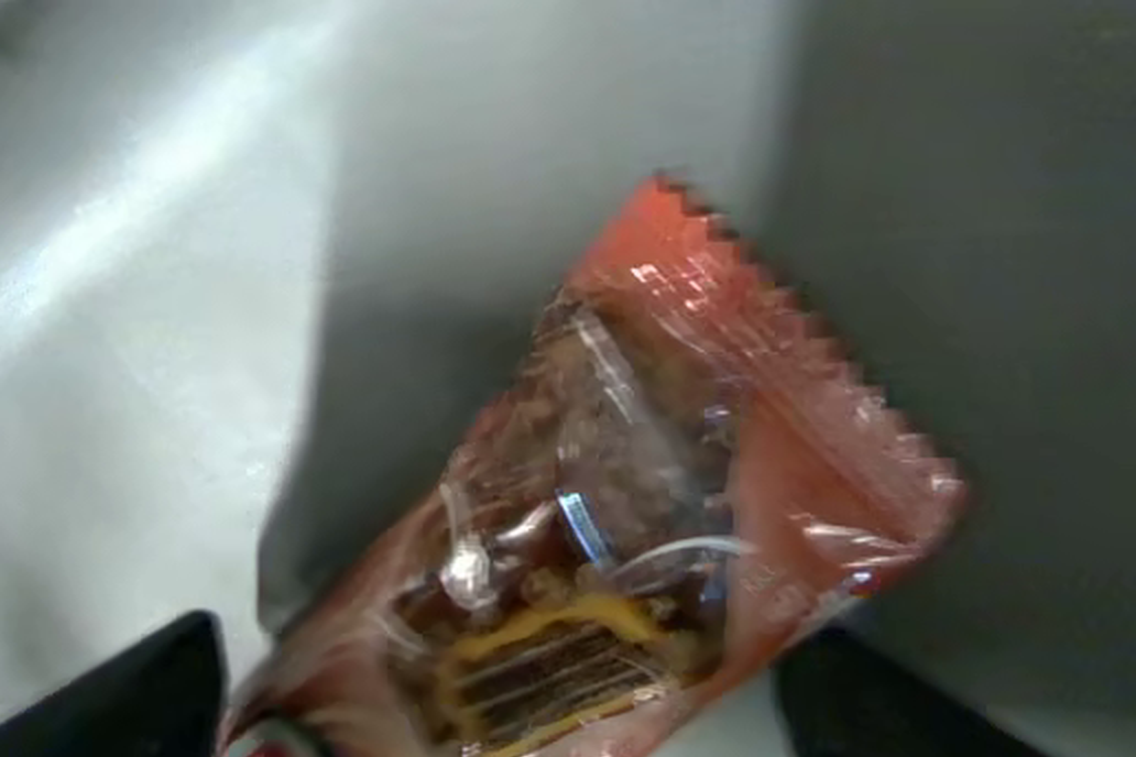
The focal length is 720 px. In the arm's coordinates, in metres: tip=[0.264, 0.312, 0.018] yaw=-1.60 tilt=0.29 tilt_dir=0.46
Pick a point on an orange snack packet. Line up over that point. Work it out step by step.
Orange snack packet: pixel (646, 507)
Going straight down, the gripper lands at: (492, 650)
Offset right in the image ≈ 0.018 m
Offset up in the image ≈ 0.023 m
Image right, in the arm's axes = (cos(yaw), sin(yaw)) = (cos(-1.60), sin(-1.60)) = (-0.029, -1.000)
Image up, in the arm's axes = (-sin(yaw), cos(yaw)) = (1.000, -0.029)
Move = offset right × image right + offset up × image up = 0.018 × (-0.029, -1.000) + 0.023 × (1.000, -0.029) = (0.022, -0.019) m
Target = tip + move = (0.264, 0.312) + (0.022, -0.019) = (0.286, 0.293) m
Length of the move = √(0.022² + (-0.019)²) = 0.029 m
Lined up already (within 0.02 m)? 0.029 ≥ 0.02, so no
